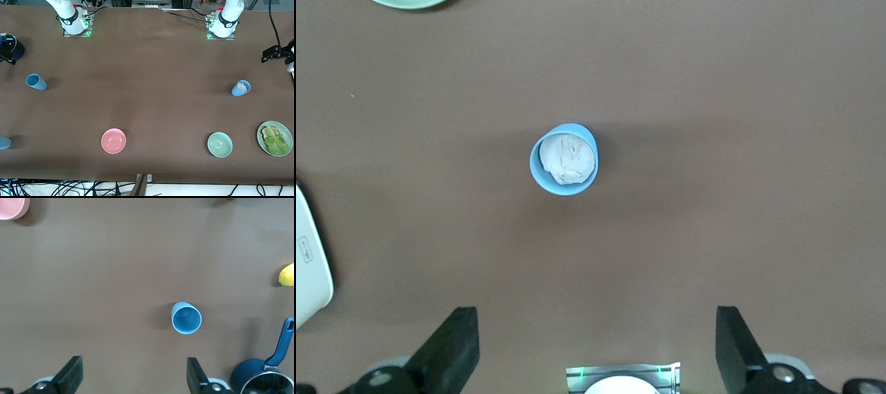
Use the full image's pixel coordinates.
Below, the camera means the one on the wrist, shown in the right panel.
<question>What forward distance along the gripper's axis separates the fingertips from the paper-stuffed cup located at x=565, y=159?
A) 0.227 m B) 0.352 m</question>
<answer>B)</answer>
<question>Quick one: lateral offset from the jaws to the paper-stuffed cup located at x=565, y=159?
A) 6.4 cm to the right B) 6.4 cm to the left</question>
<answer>B)</answer>
